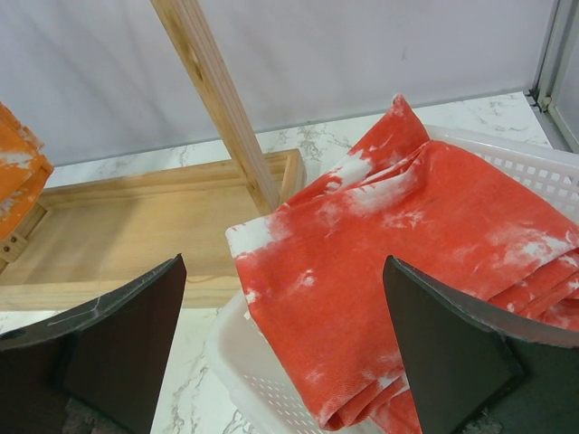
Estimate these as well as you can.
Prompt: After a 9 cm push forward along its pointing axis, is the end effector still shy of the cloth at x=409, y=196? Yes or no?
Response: yes

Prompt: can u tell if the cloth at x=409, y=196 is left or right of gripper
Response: right

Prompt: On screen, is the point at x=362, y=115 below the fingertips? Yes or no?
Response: no

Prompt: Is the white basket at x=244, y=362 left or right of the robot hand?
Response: left

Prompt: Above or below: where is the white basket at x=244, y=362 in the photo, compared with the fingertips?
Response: below

